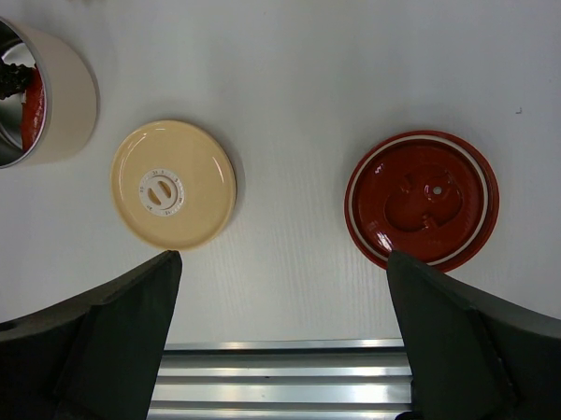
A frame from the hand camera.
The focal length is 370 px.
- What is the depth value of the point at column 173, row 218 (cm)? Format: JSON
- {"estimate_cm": 32.7}
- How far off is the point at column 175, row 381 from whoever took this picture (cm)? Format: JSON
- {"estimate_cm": 37.3}
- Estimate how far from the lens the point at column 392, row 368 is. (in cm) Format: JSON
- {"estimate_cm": 33.2}
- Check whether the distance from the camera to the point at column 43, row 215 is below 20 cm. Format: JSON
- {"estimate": false}
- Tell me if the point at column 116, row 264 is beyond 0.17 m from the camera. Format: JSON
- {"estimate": true}
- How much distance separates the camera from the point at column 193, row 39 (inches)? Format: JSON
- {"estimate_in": 11.9}
